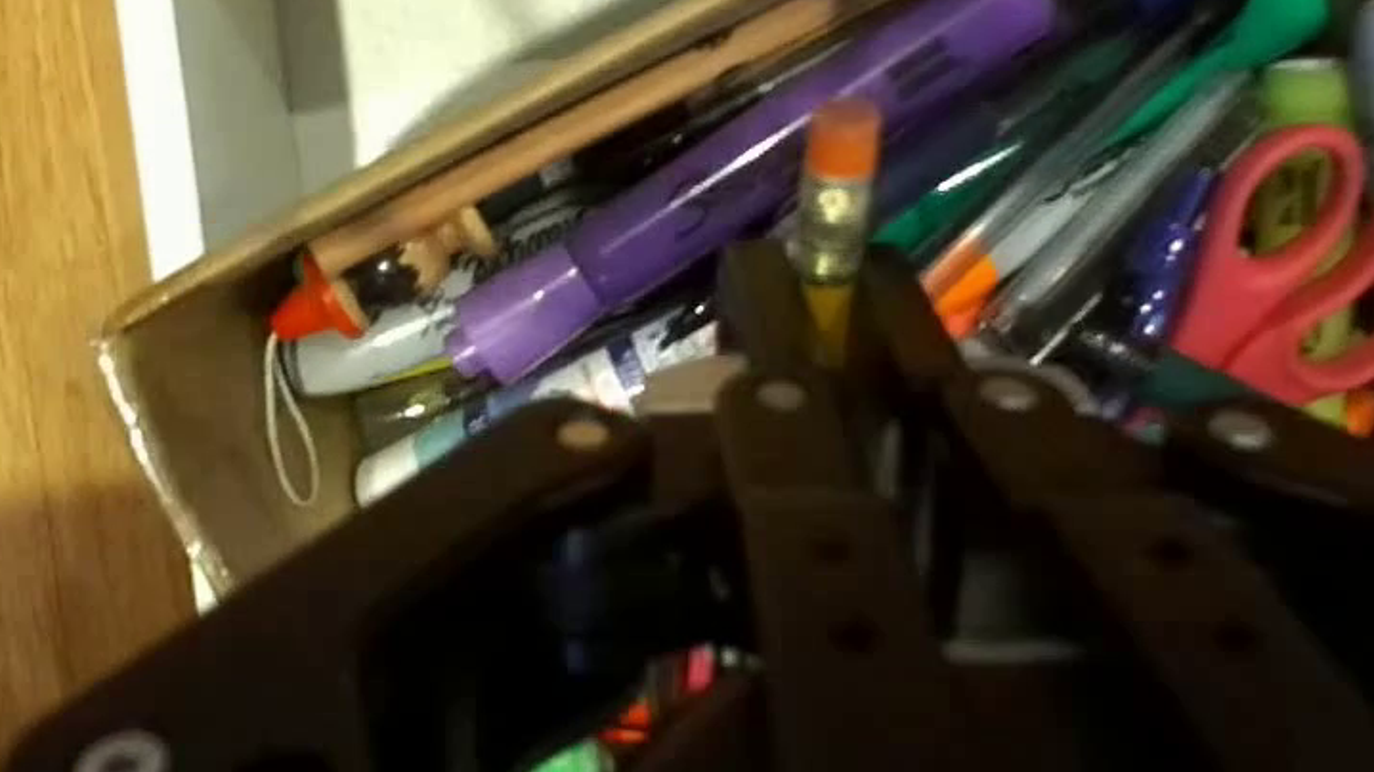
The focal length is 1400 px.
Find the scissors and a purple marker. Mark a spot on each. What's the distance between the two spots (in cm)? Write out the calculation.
Scissors: at (1262, 295), depth ≈ 26.3 cm
Purple marker: at (956, 37), depth ≈ 23.9 cm
Offset in the image plane ≈ 7.9 cm
Depth offset = 26.3 - 23.9 = 2.4 cm
Total distance = √(offset in the image plane² + depth offset²) = √(7.9² + 2.4²) = 8.3 cm
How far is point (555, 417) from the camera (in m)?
0.121
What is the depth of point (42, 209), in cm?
77.3
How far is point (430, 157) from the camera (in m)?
0.222
